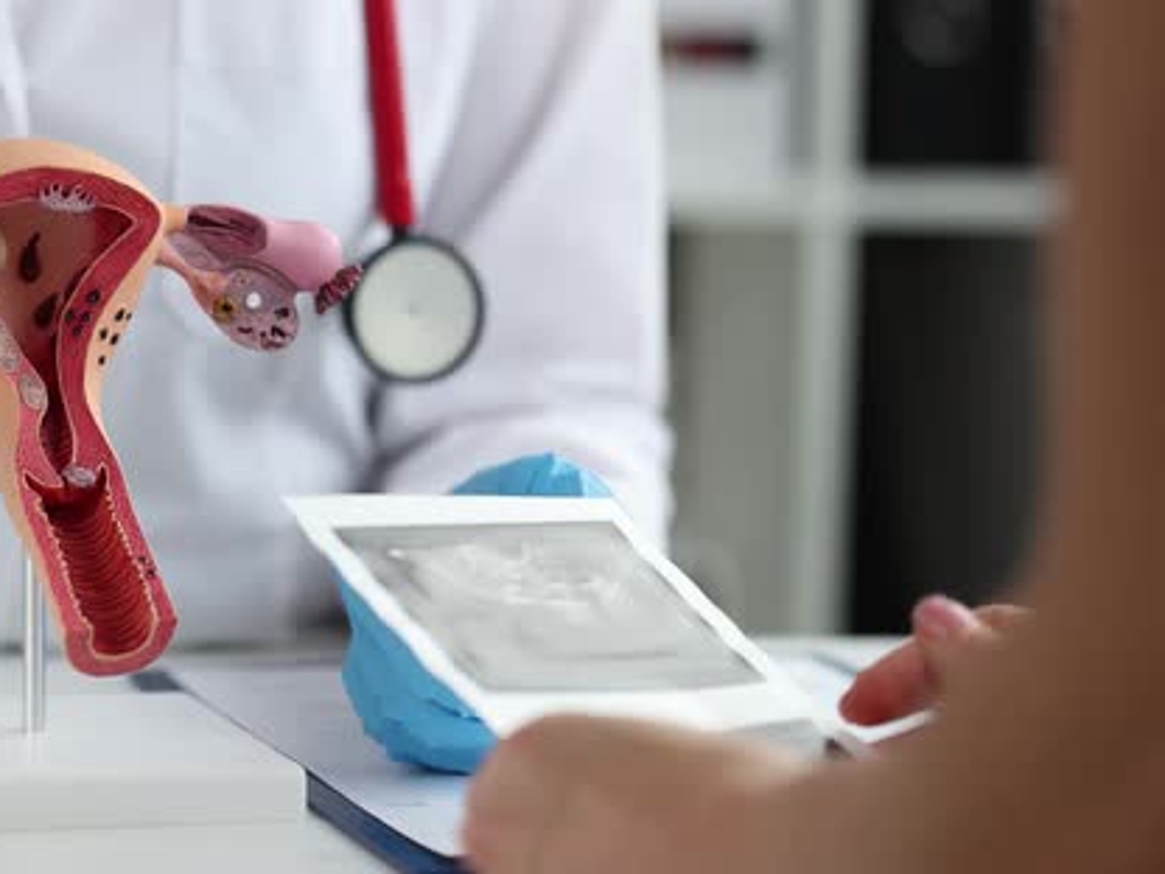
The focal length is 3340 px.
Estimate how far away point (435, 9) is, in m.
1.12
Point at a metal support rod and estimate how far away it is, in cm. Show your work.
Pixel: (35, 651)
Edge pixels: (26, 553), (35, 732)
Size in pixels = √((35 - 26)² + (732 - 553)²) = 179 px
Real size ≈ 4.5 cm
Distance = focal length · real size / size in pixels = 3340 · 4.5 / 179 = 84.0 cm
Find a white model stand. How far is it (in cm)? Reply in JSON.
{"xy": [35, 757], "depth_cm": 80.1}
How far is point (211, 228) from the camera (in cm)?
83.4
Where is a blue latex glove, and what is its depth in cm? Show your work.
Pixel: (404, 676)
Edge pixels: (385, 749), (541, 455)
Size in pixels = √((541 - 385)² + (749 - 455)²) = 333 px
Real size ≈ 8.3 cm
Distance = focal length · real size / size in pixels = 3340 · 8.3 / 333 = 83.2 cm
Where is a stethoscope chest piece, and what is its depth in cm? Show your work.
Pixel: (415, 309)
Edge pixels: (401, 379), (429, 239)
Size in pixels = √((429 - 401)² + (379 - 239)²) = 143 px
Real size ≈ 4.5 cm
Distance = focal length · real size / size in pixels = 3340 · 4.5 / 143 = 105.1 cm
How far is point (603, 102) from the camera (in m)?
1.16
